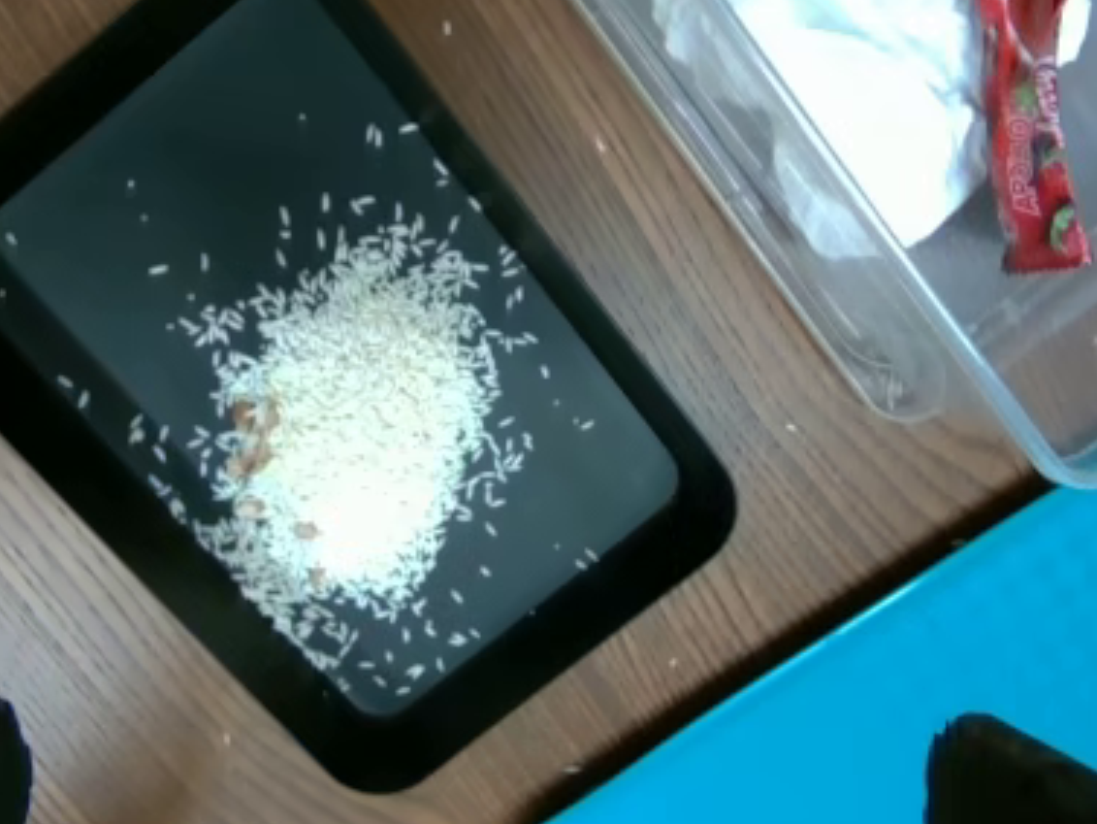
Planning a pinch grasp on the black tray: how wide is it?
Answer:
20.6 centimetres.
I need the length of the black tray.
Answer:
29.5 centimetres.
